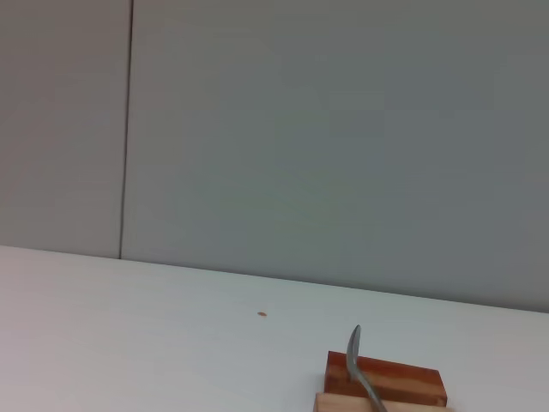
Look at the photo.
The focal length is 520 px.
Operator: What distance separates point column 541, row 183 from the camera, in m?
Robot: 0.440 m
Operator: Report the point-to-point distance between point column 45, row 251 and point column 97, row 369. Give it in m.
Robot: 0.220 m
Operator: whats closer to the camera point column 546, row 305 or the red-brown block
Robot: the red-brown block
